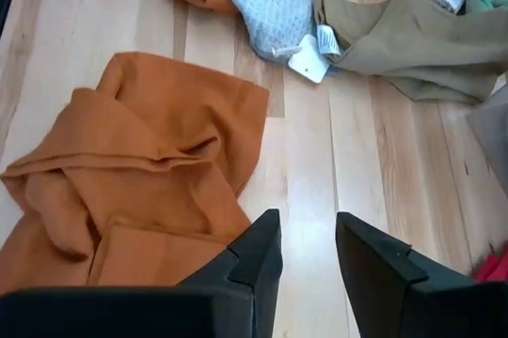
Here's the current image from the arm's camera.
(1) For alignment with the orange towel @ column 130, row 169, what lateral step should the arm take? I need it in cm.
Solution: left: 10.6 centimetres
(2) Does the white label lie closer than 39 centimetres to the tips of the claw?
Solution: yes
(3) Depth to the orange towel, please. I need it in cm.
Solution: roughly 19.5 centimetres
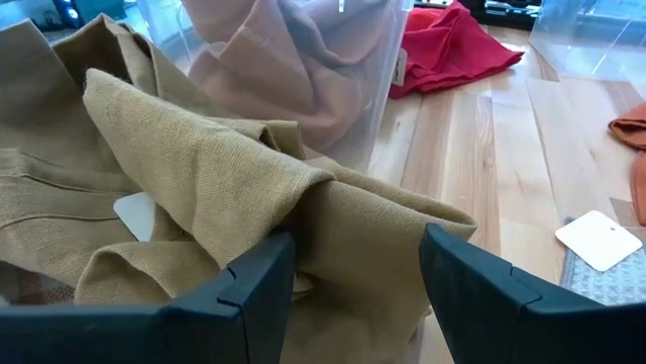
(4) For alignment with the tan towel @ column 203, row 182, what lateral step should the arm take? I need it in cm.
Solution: left: 5.5 centimetres
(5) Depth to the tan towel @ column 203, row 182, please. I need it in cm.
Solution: roughly 12.0 centimetres
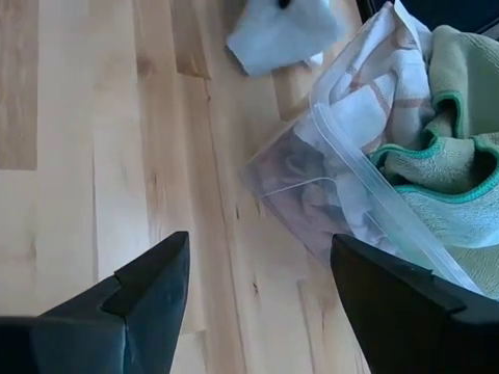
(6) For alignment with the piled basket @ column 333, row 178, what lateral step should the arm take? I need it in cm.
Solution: right: 7.3 centimetres
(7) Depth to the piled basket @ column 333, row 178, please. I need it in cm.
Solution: roughly 27.9 centimetres
